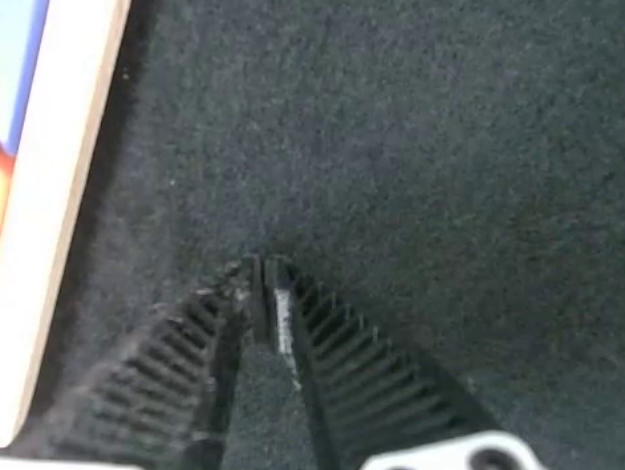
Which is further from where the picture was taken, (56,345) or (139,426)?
(56,345)

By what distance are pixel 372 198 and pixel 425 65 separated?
1.06 inches

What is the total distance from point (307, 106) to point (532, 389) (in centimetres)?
7.9

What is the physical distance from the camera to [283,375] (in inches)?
5.24

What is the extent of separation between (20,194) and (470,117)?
0.09 m

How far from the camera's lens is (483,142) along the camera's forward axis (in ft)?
0.37

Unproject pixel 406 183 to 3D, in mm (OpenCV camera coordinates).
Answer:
(18, -10, 117)

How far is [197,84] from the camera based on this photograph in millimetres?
109

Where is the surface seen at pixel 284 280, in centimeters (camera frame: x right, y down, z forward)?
(-0.5, 0.9, 11.8)

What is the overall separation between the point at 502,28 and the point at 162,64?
6.2 cm

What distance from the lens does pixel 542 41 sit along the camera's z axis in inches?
4.24

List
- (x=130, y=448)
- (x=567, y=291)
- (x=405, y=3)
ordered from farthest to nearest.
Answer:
1. (x=567, y=291)
2. (x=405, y=3)
3. (x=130, y=448)

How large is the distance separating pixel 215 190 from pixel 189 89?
0.02 meters

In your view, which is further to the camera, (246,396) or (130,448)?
(246,396)

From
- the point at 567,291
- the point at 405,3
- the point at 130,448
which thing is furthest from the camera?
the point at 567,291

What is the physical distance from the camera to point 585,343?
130 mm

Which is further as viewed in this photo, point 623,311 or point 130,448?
point 623,311

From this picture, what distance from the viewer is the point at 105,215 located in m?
0.12

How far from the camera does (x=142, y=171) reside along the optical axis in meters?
0.11

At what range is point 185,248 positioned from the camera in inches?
4.74

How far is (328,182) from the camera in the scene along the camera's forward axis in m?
0.12

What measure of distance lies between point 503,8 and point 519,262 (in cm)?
5.0

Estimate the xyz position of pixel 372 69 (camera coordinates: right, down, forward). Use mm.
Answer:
(11, -30, 109)
